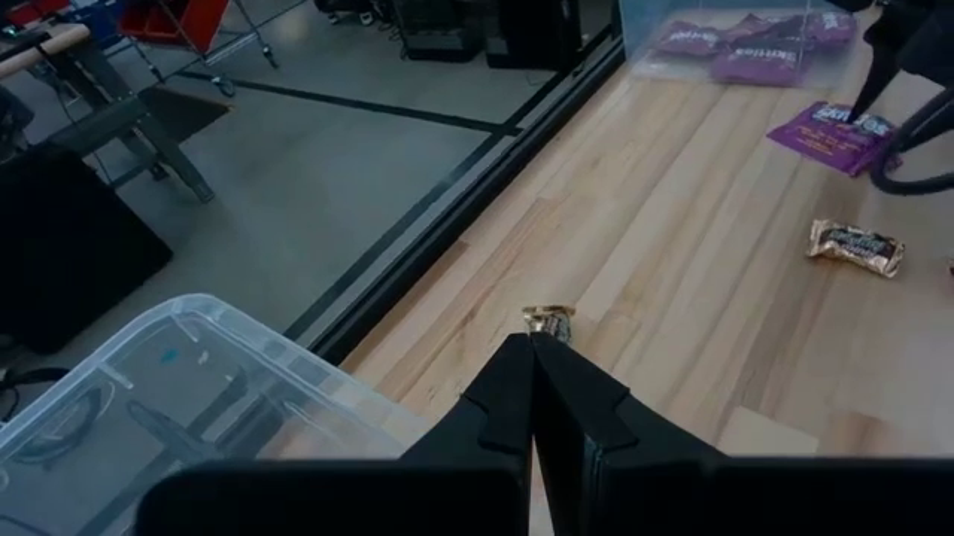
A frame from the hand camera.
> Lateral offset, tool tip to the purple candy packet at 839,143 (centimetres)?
Probably 28.1 centimetres right.
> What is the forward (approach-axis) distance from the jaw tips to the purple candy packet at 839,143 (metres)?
Approximately 0.304 metres.
